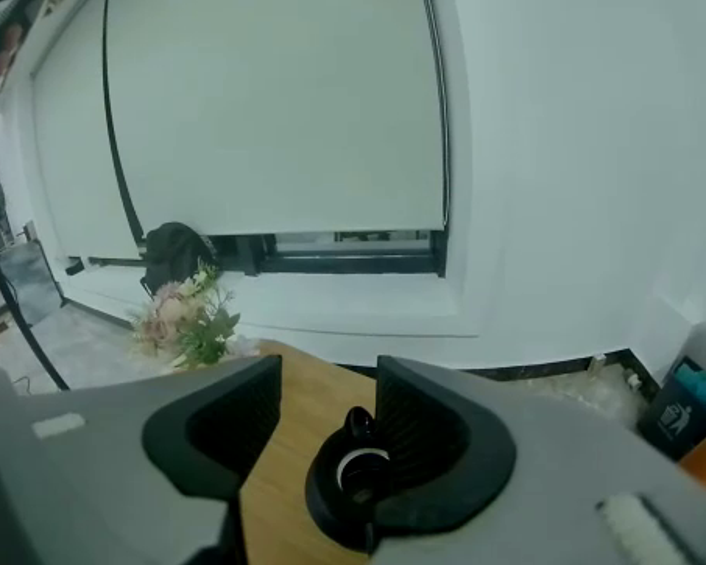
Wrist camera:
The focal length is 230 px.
[INFO] camera-nearest of the point at (284, 268) and the point at (181, 304): the point at (181, 304)
[INFO] camera-nearest of the point at (189, 332) and the point at (201, 171): the point at (189, 332)
[INFO] camera-nearest of the point at (420, 173) and the point at (493, 105): the point at (493, 105)
[INFO] the point at (423, 327) range from camera: 84 cm
[INFO] estimated 3D distance, the point at (201, 171) to the point at (423, 327): 113 cm
